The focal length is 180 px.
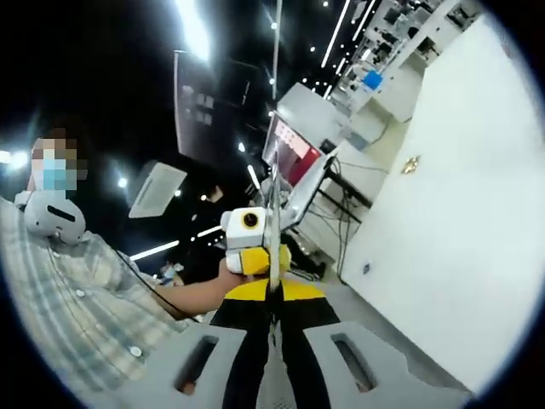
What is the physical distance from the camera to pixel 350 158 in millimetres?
1904

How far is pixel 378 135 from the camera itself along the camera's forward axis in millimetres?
3064

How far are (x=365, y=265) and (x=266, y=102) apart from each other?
482.1cm

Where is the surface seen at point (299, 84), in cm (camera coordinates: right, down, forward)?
(71.7, -333.8, 436.5)

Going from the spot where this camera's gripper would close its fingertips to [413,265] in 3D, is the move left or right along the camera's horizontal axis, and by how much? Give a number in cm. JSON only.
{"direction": "right", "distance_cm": 20.8}

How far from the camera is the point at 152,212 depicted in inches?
94.70

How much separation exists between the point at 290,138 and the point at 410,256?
1.720 ft

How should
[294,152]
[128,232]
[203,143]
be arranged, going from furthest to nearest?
1. [128,232]
2. [203,143]
3. [294,152]

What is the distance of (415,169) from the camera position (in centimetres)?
35.0

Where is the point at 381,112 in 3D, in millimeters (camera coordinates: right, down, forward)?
(2206, -1827, 2927)

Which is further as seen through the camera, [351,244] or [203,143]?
[203,143]

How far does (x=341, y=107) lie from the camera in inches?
137.12

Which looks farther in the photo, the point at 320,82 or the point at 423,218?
the point at 320,82

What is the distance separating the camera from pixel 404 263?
0.230 meters

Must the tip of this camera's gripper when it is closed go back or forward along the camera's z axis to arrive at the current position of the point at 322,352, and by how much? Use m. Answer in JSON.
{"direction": "back", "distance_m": 0.085}

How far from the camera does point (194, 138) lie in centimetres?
77.9

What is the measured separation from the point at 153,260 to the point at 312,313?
480.4cm

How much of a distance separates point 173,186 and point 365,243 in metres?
2.900

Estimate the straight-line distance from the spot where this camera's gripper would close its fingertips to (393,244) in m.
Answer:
0.275

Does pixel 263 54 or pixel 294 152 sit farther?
pixel 263 54

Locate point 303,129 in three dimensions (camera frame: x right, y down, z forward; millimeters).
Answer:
(776, -1891, 4486)

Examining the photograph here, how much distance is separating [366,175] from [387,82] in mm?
1493

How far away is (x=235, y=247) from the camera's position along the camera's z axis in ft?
0.820

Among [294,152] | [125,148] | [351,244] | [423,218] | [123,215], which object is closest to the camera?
[423,218]

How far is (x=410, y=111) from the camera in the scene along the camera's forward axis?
1.899m

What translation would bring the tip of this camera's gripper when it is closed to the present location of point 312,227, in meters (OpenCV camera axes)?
(0.369, 0.213, 1.652)

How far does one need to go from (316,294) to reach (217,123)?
0.739 metres
